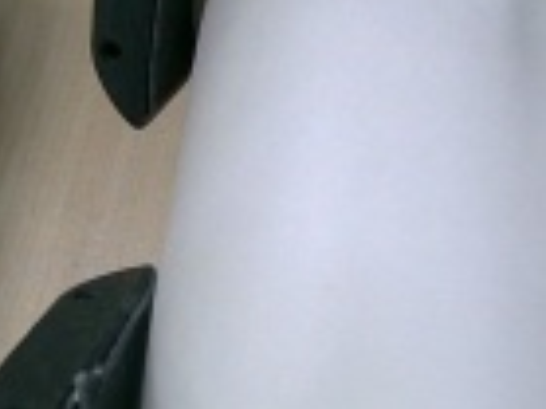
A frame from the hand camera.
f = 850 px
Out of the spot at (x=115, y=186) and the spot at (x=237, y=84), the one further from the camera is the spot at (x=115, y=186).
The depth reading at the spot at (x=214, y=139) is 8.6 centimetres.
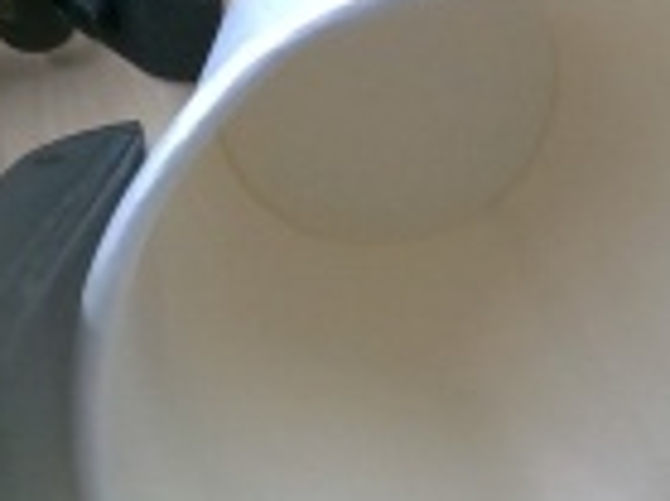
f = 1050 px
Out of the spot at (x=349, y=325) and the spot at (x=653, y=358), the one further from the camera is the spot at (x=349, y=325).
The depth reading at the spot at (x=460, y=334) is 13.2 centimetres.
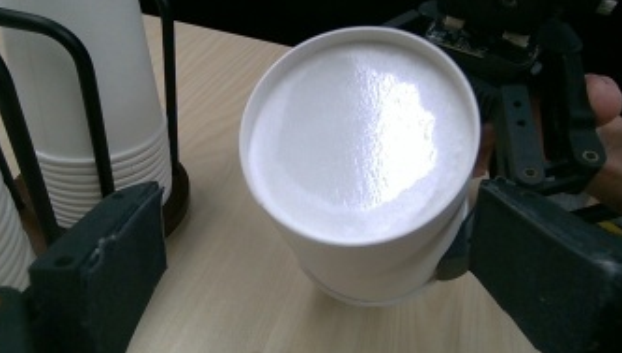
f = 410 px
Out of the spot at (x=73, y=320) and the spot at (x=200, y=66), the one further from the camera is the spot at (x=200, y=66).
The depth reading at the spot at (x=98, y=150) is 17.3 centimetres.
